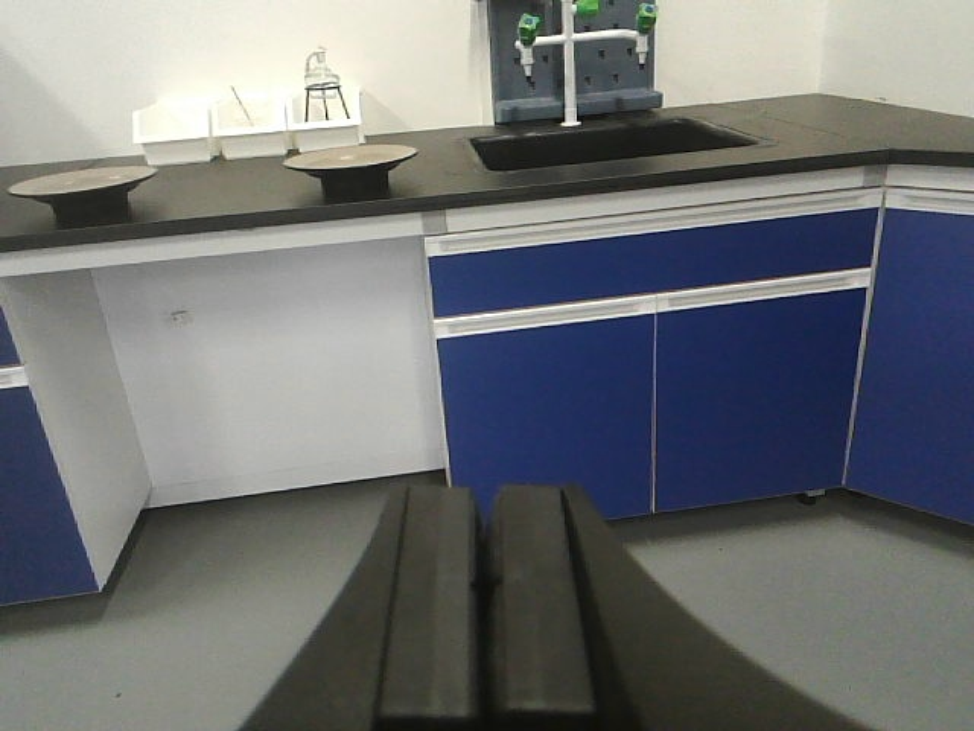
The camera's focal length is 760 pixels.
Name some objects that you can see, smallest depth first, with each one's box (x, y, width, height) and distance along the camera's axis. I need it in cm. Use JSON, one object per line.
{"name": "blue cabinet", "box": [438, 315, 215, 203], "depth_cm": 137.4}
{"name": "blue cabinet", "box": [848, 210, 126, 312], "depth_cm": 139.0}
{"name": "blue cabinet", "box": [654, 289, 212, 221], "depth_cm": 141.7}
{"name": "white plastic tray", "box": [286, 84, 79, 68], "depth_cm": 163.3}
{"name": "glass bottle", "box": [304, 47, 37, 50], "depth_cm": 166.5}
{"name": "white lab faucet", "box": [514, 0, 142, 126], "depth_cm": 166.7}
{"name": "black sink", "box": [470, 119, 292, 52], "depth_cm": 169.9}
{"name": "white plastic tray", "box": [132, 99, 87, 67], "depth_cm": 173.1}
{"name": "white plastic tray", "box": [210, 94, 79, 66], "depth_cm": 174.9}
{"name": "gray pegboard drying rack", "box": [487, 0, 175, 123], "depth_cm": 184.2}

